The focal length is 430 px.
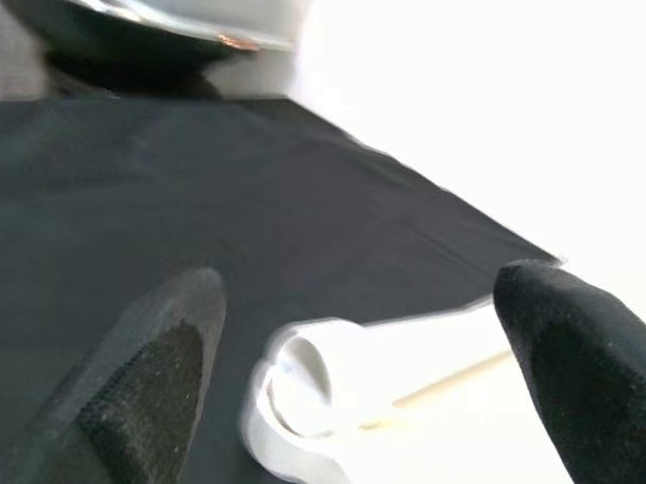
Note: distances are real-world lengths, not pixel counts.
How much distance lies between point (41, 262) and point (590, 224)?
623 millimetres

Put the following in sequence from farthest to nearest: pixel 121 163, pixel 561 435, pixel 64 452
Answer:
pixel 121 163 → pixel 561 435 → pixel 64 452

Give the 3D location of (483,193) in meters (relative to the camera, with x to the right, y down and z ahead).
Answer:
(0.244, -0.074, 0.646)

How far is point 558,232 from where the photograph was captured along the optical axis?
60.1 cm

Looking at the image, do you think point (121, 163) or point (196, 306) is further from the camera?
point (121, 163)

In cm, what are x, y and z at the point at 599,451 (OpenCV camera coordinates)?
(4.3, 3.2, 6.6)

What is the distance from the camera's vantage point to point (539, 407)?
82 millimetres

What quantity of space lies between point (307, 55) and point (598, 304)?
0.755 m

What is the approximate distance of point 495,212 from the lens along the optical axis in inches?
25.26

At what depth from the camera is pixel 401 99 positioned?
0.679 m

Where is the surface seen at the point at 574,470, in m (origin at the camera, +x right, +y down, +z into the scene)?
(0.043, 0.039, 0.073)

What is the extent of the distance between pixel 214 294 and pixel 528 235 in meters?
0.624

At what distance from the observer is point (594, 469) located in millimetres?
68

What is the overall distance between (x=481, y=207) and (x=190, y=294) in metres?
0.631

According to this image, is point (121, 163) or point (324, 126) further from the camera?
point (324, 126)

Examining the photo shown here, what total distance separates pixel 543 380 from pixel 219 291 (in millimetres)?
67

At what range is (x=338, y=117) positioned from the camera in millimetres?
746

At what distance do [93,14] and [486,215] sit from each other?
1.864 ft

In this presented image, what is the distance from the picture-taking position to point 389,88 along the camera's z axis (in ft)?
2.248

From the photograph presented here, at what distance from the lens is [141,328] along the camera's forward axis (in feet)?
0.222

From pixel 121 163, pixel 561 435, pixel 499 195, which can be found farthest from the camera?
pixel 499 195

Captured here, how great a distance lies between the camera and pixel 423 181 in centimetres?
66.1

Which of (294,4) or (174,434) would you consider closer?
(174,434)
